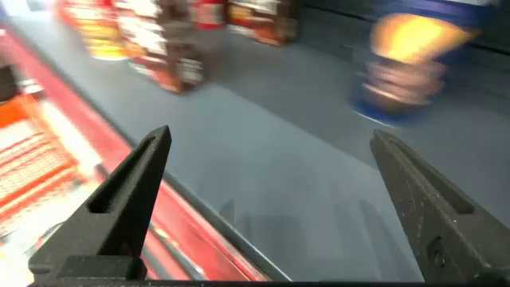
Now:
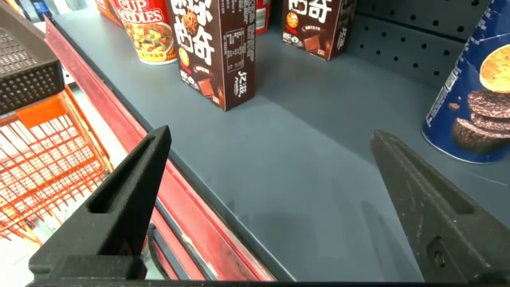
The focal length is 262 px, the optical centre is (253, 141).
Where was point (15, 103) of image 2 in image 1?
out of view
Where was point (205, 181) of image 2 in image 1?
hidden
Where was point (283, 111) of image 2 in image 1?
[235, 95]
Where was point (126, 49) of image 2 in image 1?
[83, 47]
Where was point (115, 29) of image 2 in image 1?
[73, 28]
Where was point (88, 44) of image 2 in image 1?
[44, 42]
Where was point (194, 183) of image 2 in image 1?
hidden
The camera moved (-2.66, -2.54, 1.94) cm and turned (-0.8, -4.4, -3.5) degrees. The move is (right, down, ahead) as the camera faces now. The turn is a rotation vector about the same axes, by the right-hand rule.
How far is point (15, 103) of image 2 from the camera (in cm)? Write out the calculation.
Same point in image 1: out of view, so can't triangulate
Depth ≈ 48.6 cm
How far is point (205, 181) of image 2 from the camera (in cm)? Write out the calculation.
Same point in image 1: hidden, so can't triangulate
Depth ≈ 21.9 cm
